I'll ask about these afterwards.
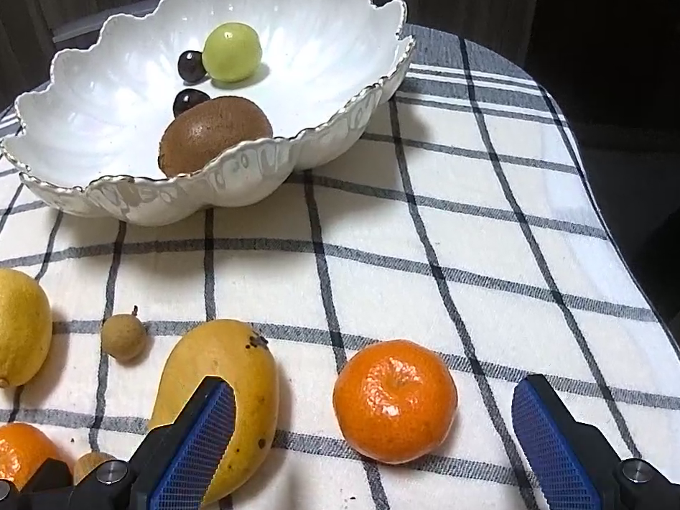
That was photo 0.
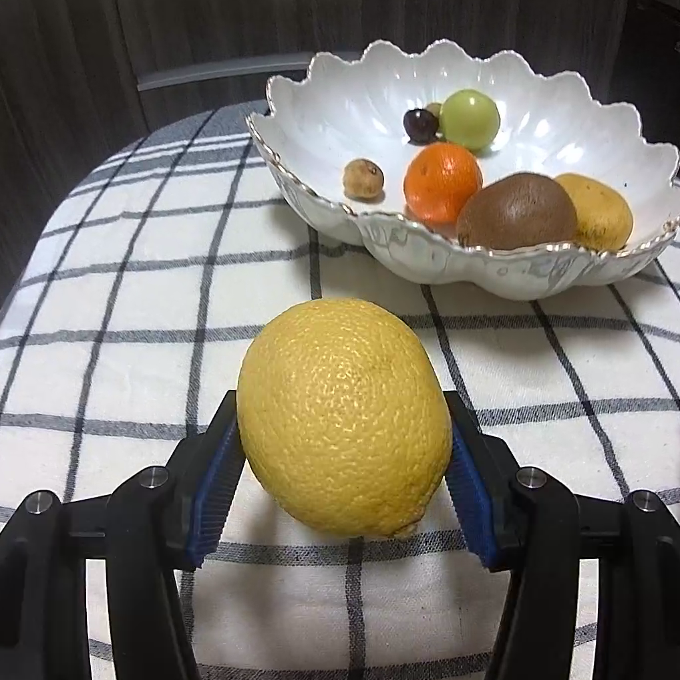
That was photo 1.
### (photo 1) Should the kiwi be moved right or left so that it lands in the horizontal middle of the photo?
left

